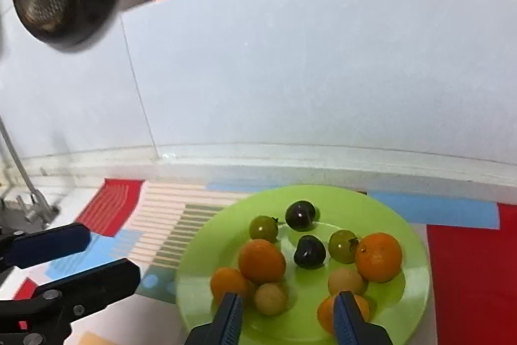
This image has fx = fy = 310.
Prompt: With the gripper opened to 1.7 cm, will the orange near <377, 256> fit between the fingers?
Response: No

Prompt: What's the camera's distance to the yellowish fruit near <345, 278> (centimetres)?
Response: 22.8 cm

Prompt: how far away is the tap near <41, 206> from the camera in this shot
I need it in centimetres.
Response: 37.7 cm

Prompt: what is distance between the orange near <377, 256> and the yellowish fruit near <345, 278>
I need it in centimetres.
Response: 3.1 cm

